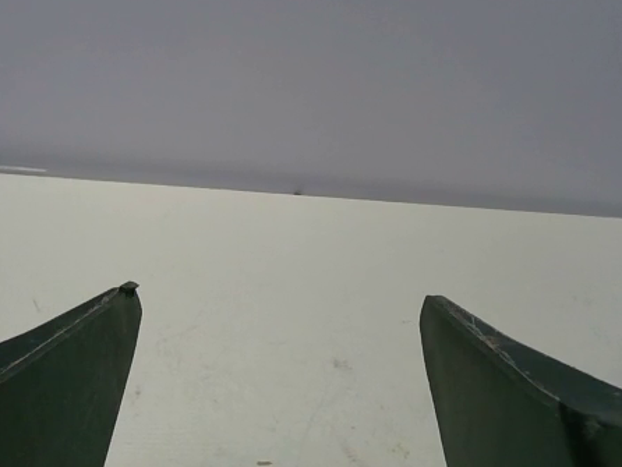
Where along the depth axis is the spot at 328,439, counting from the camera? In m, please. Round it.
0.48
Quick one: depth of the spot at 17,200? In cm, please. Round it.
60
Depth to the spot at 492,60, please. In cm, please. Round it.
67
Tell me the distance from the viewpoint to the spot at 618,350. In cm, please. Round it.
66
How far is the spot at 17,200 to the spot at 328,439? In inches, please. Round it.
17
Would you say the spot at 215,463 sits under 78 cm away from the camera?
yes
